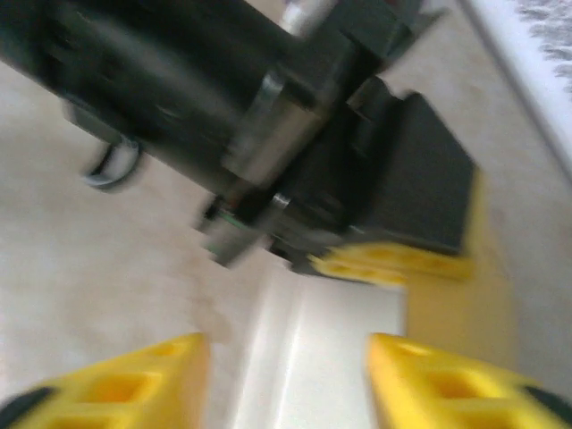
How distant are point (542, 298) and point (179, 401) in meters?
0.390

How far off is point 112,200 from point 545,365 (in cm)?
41.3

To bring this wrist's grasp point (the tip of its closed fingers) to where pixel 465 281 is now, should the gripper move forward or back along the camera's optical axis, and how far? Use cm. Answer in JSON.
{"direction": "forward", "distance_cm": 3.0}

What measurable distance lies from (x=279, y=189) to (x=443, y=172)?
0.175ft

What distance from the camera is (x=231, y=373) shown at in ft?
0.871

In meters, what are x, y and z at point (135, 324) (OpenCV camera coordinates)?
(-0.113, 0.080, 0.263)

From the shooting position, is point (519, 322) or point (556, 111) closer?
point (519, 322)

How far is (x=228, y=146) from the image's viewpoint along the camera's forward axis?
0.301 ft

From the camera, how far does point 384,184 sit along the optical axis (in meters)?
0.095

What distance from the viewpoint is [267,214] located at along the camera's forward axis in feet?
0.309

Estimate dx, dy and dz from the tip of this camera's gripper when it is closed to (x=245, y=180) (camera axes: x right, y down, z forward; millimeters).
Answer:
(-12, -45, 1)

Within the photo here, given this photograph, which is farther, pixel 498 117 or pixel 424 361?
pixel 498 117

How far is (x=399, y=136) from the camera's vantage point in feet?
0.344

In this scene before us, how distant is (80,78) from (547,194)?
18.08 inches

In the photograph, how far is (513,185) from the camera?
1.264 ft

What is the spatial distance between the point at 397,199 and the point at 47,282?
0.270 metres

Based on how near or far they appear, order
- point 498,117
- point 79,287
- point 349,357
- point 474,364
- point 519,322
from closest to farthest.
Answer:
point 474,364 → point 79,287 → point 349,357 → point 519,322 → point 498,117

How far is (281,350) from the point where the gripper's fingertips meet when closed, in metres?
0.198

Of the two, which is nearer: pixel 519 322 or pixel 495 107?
pixel 519 322

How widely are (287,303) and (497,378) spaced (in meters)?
0.232

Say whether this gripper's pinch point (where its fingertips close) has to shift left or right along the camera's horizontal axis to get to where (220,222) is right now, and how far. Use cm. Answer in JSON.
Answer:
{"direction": "left", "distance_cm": 2.2}

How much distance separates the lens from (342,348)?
289mm

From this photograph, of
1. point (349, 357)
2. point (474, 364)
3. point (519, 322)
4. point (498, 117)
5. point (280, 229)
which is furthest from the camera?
point (498, 117)

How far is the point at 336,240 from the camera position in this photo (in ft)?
0.317

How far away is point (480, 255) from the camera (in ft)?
0.353

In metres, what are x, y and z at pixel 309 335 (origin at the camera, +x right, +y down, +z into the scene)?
(0.019, 0.096, 0.287)

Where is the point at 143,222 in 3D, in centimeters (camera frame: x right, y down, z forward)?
(-11.8, 0.4, 28.9)
